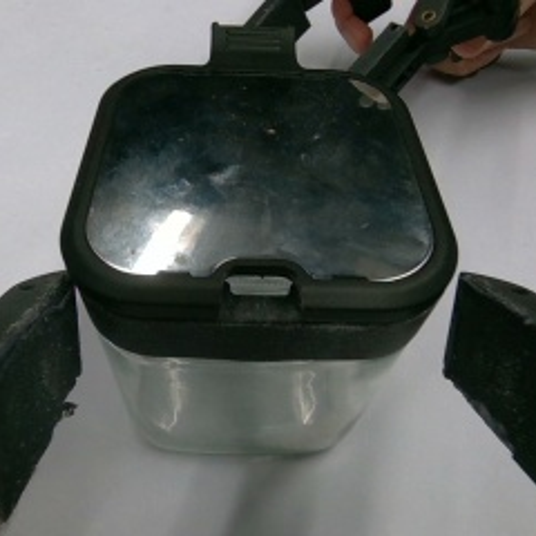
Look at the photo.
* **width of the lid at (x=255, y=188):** 69 millimeters.
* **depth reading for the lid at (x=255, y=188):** 99 millimeters.
